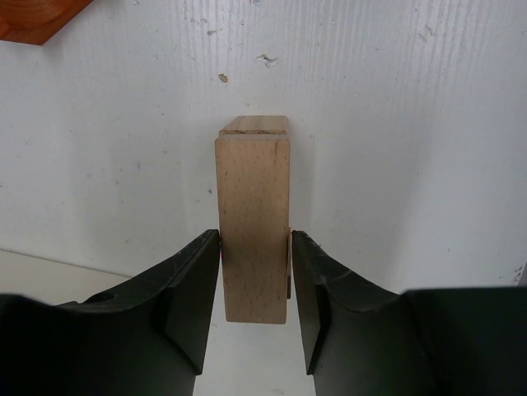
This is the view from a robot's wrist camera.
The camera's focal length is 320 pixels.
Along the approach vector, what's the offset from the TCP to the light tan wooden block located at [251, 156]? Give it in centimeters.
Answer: 1.2 centimeters
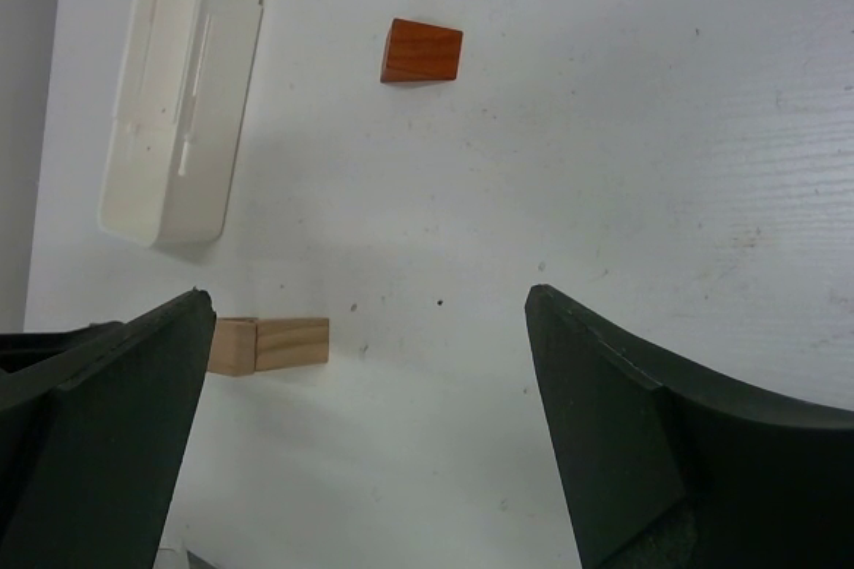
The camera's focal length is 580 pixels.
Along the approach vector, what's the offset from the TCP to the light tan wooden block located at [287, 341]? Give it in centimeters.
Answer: 9.1 centimeters
